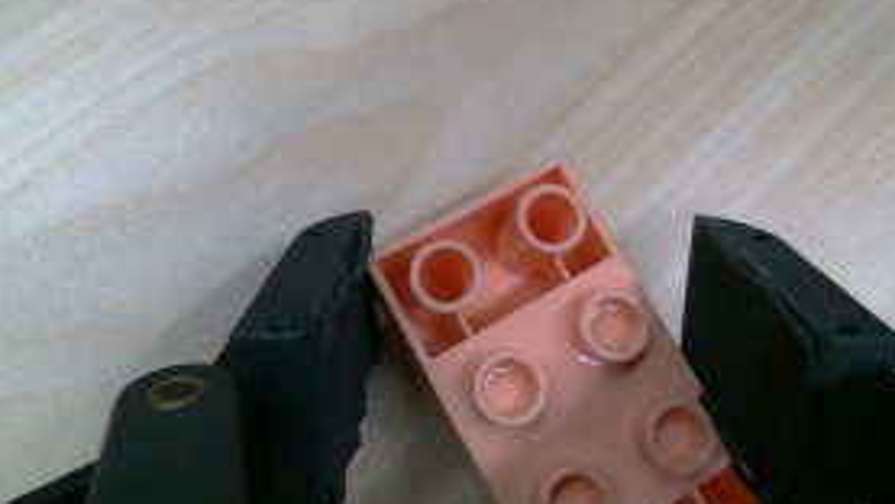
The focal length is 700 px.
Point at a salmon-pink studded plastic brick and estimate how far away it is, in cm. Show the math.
Location: (567, 395)
Endpoints: (485, 477), (682, 360)
Apparent span = √((682 − 485)² + (477 − 360)²) = 229 px
Physical span ≈ 2.8 cm
Depth = focal length × physical span ÷ apparent span = 700 × 2.8 ÷ 229 = 8.6 cm
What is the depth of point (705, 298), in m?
0.09
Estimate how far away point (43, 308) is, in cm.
10.4
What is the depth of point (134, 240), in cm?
10.8
